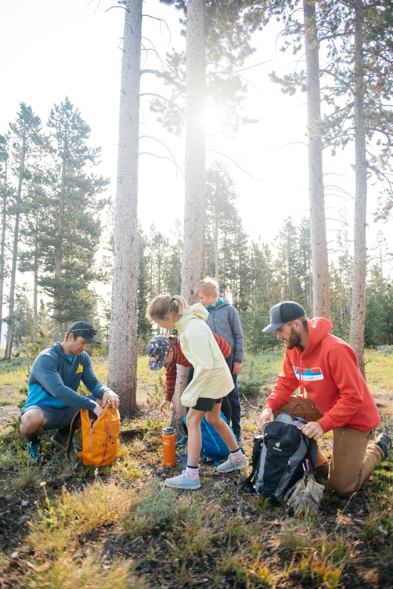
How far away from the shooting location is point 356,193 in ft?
27.8

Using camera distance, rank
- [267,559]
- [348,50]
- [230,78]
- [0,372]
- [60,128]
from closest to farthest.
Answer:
[267,559]
[230,78]
[348,50]
[0,372]
[60,128]

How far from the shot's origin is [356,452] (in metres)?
2.92

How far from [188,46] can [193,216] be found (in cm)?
282

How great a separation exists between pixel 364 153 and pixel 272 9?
411cm

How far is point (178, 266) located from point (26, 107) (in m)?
19.2

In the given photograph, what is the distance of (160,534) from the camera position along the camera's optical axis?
2322 millimetres

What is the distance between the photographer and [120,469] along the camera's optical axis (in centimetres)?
348

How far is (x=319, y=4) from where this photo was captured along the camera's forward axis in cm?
736

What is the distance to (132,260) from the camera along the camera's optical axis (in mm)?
5410

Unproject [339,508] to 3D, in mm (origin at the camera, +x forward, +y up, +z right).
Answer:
(2732, -1827, 1220)

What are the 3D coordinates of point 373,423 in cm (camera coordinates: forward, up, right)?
(295, -119, 163)

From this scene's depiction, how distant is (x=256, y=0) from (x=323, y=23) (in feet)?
6.48

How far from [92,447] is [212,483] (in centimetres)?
133

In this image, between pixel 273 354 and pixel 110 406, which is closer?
pixel 110 406

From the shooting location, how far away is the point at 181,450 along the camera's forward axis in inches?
160

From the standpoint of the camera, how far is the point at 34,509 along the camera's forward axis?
2721 millimetres

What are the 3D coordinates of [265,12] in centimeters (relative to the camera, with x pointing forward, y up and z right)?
(736, 650, 158)

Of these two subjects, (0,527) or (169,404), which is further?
(169,404)

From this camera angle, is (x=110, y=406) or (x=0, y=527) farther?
(x=110, y=406)

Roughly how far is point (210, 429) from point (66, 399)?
167 centimetres

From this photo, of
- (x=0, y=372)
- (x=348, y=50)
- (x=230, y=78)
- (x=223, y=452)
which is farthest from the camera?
(x=0, y=372)

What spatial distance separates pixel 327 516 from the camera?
8.48ft
